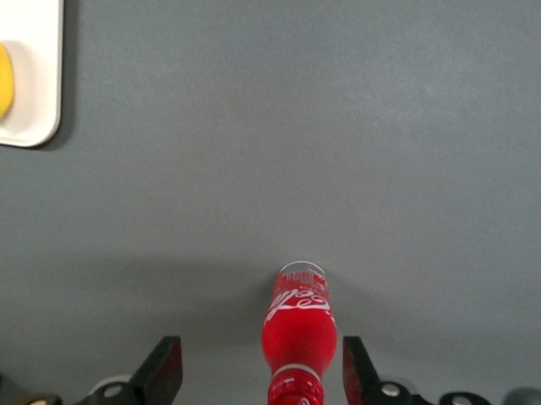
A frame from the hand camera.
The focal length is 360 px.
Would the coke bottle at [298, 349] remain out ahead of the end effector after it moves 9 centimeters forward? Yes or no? No.
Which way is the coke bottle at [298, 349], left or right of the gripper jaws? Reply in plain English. To reach the coke bottle at [298, 349], the hand has to go right.
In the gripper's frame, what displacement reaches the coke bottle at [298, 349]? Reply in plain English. In gripper coordinates, the offset from the fingertips to the coke bottle at [298, 349] is 2.0 centimeters to the right, 2.0 centimeters down and 4.2 centimeters forward.
